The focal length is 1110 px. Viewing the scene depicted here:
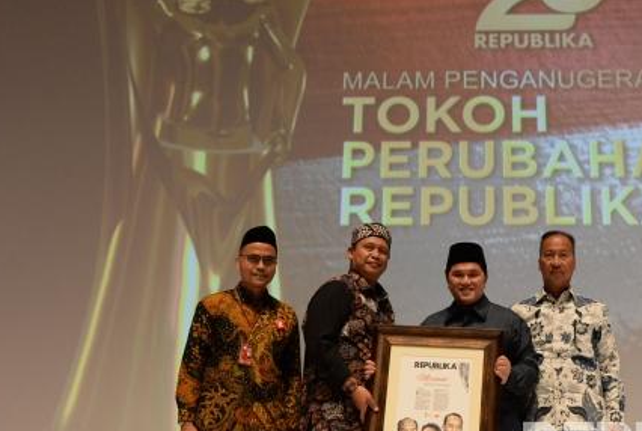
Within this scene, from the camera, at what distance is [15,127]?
4.78 meters

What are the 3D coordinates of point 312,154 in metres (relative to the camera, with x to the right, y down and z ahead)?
(-0.03, -0.25, 4.52)

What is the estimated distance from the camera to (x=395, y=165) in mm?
4442

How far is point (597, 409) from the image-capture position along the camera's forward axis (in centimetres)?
330

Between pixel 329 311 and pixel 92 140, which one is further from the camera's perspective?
pixel 92 140

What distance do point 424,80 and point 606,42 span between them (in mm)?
764

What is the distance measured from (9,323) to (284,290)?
1.13 metres

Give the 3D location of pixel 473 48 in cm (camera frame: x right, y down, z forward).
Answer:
(62, -68, 450)

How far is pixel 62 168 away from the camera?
15.5 feet

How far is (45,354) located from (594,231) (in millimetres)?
2245

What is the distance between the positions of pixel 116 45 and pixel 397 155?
1.28 metres

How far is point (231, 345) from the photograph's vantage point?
3.30 m

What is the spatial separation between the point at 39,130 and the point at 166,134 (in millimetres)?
543

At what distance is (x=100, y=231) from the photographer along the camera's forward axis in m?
4.62

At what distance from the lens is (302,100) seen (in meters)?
4.59

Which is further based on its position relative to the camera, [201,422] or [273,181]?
[273,181]

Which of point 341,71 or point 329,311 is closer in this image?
point 329,311

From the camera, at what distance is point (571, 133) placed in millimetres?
4375

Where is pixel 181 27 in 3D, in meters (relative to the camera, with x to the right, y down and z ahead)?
(-0.57, -0.78, 4.70)

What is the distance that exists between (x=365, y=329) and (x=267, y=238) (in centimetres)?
40

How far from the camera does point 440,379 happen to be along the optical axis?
3145 millimetres
